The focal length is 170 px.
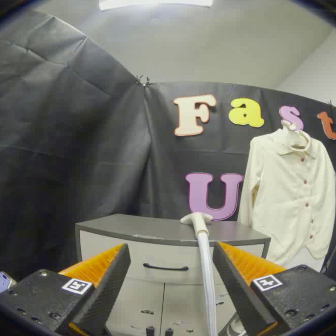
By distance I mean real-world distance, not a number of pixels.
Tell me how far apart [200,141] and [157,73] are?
1.93m

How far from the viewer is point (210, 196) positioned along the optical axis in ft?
2.88

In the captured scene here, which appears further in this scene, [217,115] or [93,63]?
[217,115]

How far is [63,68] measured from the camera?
42.7 centimetres

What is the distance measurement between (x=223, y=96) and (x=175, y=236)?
103.7 cm

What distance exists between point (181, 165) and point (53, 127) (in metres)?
0.69

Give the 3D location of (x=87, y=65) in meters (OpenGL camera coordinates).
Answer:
(-0.356, 0.520, -0.539)

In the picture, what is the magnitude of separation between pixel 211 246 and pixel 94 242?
0.966ft

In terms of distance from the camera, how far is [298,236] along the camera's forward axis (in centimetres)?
41.3

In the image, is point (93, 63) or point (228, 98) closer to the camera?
point (93, 63)

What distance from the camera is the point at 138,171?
2.697 feet

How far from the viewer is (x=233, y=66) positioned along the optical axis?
1.89m

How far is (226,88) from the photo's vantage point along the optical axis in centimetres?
102.3

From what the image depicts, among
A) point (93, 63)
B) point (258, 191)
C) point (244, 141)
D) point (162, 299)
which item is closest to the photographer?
point (162, 299)

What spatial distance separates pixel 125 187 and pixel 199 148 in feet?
1.55

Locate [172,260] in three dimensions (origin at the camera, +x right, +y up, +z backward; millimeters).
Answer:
(9, -251, -340)

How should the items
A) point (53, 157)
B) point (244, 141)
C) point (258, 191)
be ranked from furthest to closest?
point (244, 141)
point (258, 191)
point (53, 157)

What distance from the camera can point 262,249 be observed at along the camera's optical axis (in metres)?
0.32

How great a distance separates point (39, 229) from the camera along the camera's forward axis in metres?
0.38

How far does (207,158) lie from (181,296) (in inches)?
30.52

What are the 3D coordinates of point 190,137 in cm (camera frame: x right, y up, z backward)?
(13.3, 20.3, -95.6)

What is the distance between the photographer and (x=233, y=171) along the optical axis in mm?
874

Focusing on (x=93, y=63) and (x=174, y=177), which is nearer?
(x=93, y=63)
